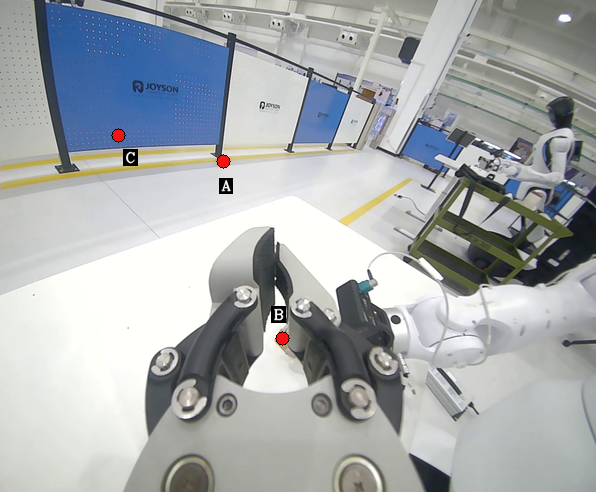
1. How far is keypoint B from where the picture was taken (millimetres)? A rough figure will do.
373 mm.
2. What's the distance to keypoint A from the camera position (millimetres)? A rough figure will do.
2405 mm.
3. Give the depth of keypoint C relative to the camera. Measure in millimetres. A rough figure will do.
1733 mm.
